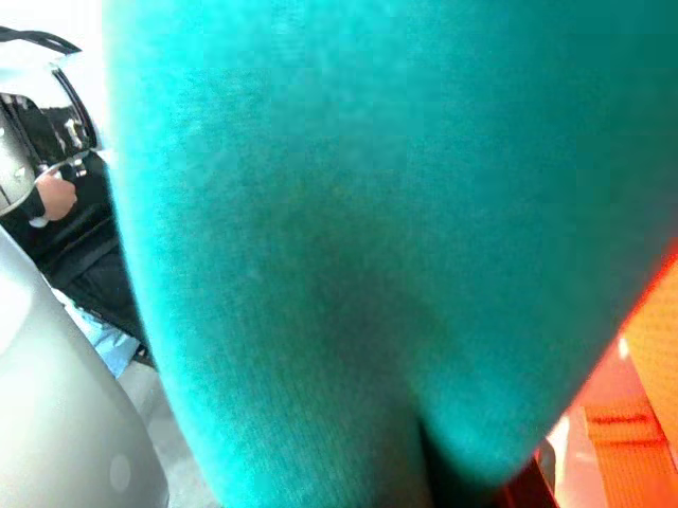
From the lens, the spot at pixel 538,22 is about 0.047 m away.
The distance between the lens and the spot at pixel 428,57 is 0.048 m.
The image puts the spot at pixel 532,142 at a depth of 0.052 m.
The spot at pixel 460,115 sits 0.051 m from the camera.
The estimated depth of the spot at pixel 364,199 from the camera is 0.052 m.
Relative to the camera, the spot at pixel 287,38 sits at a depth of 0.046 m.
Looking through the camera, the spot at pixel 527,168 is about 0.052 m away.
